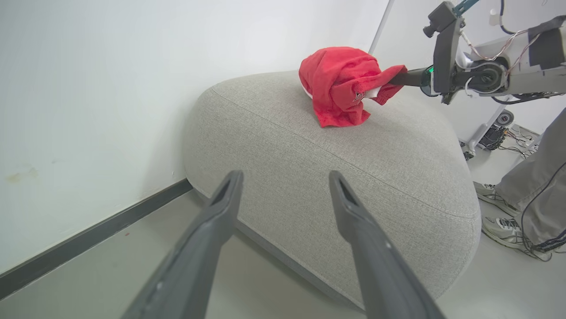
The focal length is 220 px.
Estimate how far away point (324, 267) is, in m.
0.365
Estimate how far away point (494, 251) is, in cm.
73.0
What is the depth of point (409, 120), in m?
0.445
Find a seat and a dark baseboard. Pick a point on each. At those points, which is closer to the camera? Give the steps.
Seat: pixel (398, 155), depth ≈ 32.9 cm
Dark baseboard: pixel (88, 239), depth ≈ 40.1 cm
Compare the depths: 32.9 < 40.1
Answer: seat
